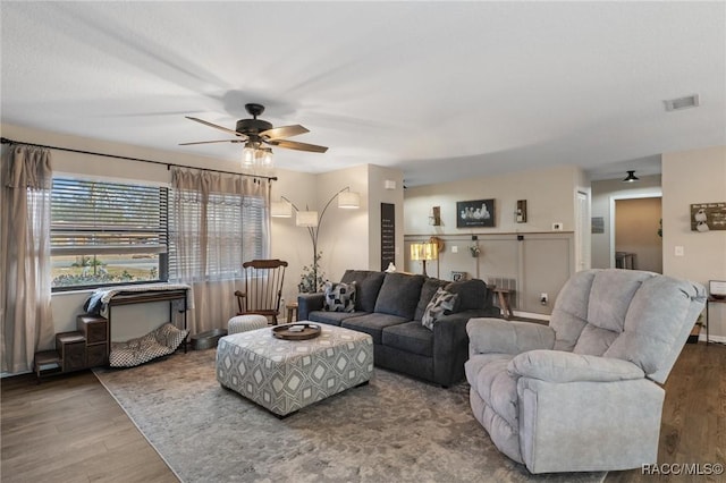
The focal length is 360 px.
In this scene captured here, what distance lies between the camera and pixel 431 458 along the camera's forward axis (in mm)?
2205

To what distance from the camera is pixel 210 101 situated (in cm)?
305

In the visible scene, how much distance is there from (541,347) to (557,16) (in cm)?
214

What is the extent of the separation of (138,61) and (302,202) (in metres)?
3.81

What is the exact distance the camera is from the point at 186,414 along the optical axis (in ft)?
9.26

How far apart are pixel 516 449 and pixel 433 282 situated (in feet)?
6.93

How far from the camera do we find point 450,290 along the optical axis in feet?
12.1

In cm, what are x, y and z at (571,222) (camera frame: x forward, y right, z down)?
(580, 334, -30)

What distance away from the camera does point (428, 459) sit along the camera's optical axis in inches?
86.4

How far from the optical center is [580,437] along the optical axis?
1.96 meters

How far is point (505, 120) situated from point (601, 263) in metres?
5.81

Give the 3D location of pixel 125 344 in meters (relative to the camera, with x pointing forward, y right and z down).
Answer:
(4.19, -2.75, 1.19)

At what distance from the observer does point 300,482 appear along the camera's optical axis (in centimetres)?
200

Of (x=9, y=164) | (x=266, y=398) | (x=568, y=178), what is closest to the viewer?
(x=266, y=398)

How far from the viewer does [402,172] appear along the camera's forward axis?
6.20 metres

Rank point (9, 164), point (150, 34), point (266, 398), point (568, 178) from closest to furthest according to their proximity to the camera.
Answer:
point (150, 34), point (266, 398), point (9, 164), point (568, 178)

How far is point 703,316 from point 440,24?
541 centimetres

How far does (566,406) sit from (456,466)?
724 mm

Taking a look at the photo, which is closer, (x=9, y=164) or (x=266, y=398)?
(x=266, y=398)

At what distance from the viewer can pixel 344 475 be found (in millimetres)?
2053

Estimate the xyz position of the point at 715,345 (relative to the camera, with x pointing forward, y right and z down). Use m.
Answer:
(4.60, 4.48, 1.32)

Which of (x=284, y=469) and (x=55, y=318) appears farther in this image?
(x=55, y=318)
